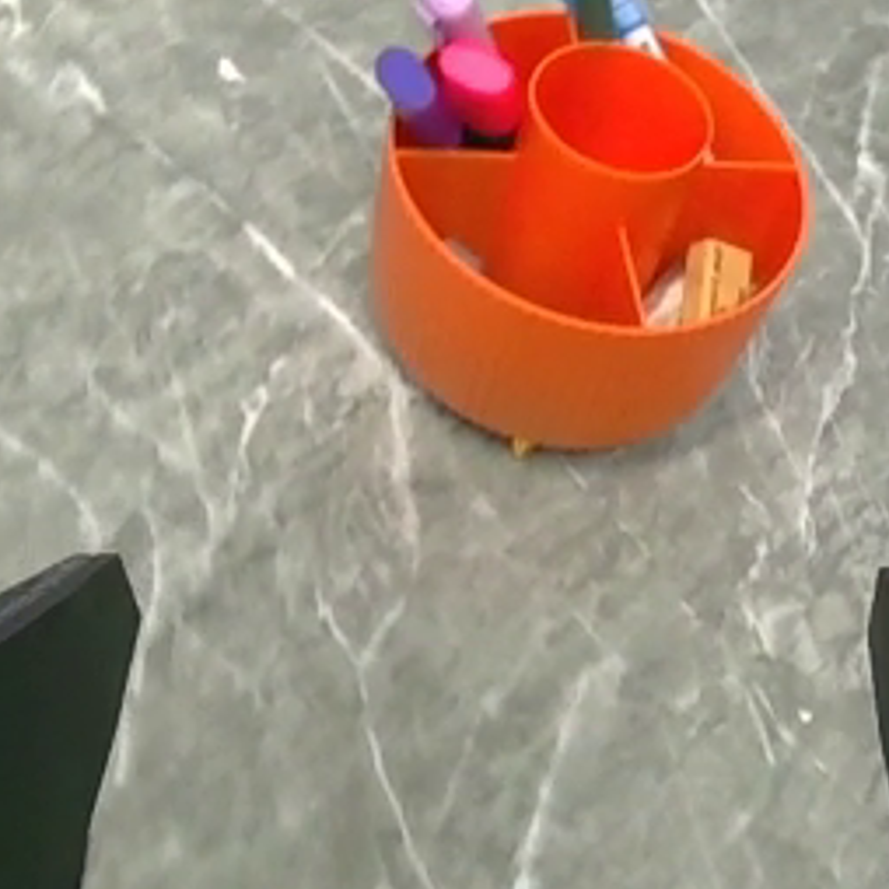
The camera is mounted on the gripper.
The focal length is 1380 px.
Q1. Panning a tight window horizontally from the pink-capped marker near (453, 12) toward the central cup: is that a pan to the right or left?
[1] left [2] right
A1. [2]

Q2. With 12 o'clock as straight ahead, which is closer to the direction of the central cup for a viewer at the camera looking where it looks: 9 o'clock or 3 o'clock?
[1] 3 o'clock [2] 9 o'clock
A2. [1]

